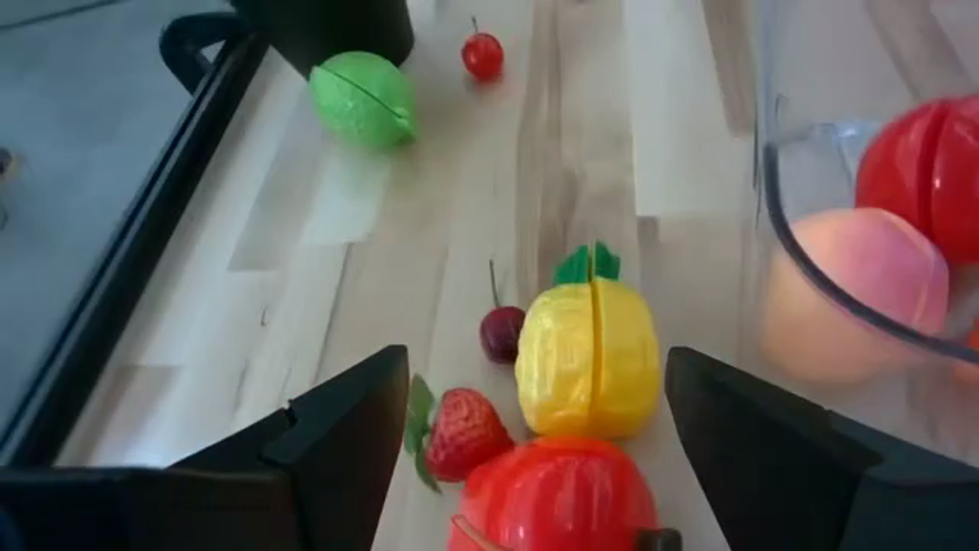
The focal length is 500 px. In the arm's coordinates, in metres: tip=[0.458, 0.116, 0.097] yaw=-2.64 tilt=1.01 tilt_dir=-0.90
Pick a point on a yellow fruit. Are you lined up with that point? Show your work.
Yellow fruit: pixel (589, 360)
Where the gripper would land if lowered straight down: (571, 435)
Error right in the picture ≈ 0.008 m
Error up in the picture ≈ 0.021 m
Picture right, in the arm's axes = (cos(yaw), sin(yaw)) = (cos(-2.64), sin(-2.64)) = (-0.877, -0.481)
Picture up, in the arm's axes = (-sin(yaw), cos(yaw)) = (0.481, -0.877)
Move = error right × picture right + error up × picture up = 0.008 × (-0.877, -0.481) + 0.021 × (0.481, -0.877) = (0.003, -0.022) m
Target = tip + move = (0.458, 0.116) + (0.003, -0.022) = (0.461, 0.094) m
Distance to move = √(0.003² + (-0.022)²) = 0.022 m
Lined up (within 0.02 m)? 0.022 ≥ 0.02, so no
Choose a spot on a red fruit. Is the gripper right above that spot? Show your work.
Red fruit: pixel (559, 493)
Where the gripper would land if lowered straight down: (571, 435)
Error right in the picture ≈ -0.004 m
Error up in the picture ≈ -0.017 m
Picture right, in the arm's axes = (cos(yaw), sin(yaw)) = (cos(-2.64), sin(-2.64)) = (-0.877, -0.481)
Picture up, in the arm's axes = (-sin(yaw), cos(yaw)) = (0.481, -0.877)
Move = error right × picture right + error up × picture up = -0.004 × (-0.877, -0.481) + (-0.017) × (0.481, -0.877) = (-0.005, 0.017) m
Target = tip + move = (0.458, 0.116) + (-0.005, 0.017) = (0.453, 0.133) m
Distance to move = √((-0.005)² + 0.017²) = 0.018 m
Lined up (within 0.02 m)? 0.018 < 0.02, so yes
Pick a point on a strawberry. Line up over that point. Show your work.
Strawberry: pixel (458, 436)
Where the gripper would land if lowered straight down: (571, 435)
Error right in the picture ≈ -0.039 m
Error up in the picture ≈ 0.006 m
Picture right, in the arm's axes = (cos(yaw), sin(yaw)) = (cos(-2.64), sin(-2.64)) = (-0.877, -0.481)
Picture up, in the arm's axes = (-sin(yaw), cos(yaw)) = (0.481, -0.877)
Move = error right × picture right + error up × picture up = -0.039 × (-0.877, -0.481) + 0.006 × (0.481, -0.877) = (0.037, 0.013) m
Target = tip + move = (0.458, 0.116) + (0.037, 0.013) = (0.495, 0.129) m
Distance to move = √(0.037² + 0.013²) = 0.039 m
Lined up before the move (within 0.02 m)? 0.039 ≥ 0.02, so no
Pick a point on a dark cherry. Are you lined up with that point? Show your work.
Dark cherry: pixel (502, 332)
Where the gripper would land if lowered straight down: (571, 435)
Error right in the picture ≈ -0.024 m
Error up in the picture ≈ 0.047 m
Picture right, in the arm's axes = (cos(yaw), sin(yaw)) = (cos(-2.64), sin(-2.64)) = (-0.877, -0.481)
Picture up, in the arm's axes = (-sin(yaw), cos(yaw)) = (0.481, -0.877)
Move = error right × picture right + error up × picture up = -0.024 × (-0.877, -0.481) + 0.047 × (0.481, -0.877) = (0.044, -0.030) m
Target = tip + move = (0.458, 0.116) + (0.044, -0.030) = (0.502, 0.086) m
Distance to move = √(0.044² + (-0.030)²) = 0.053 m
Lined up (within 0.02 m)? 0.053 ≥ 0.02, so no
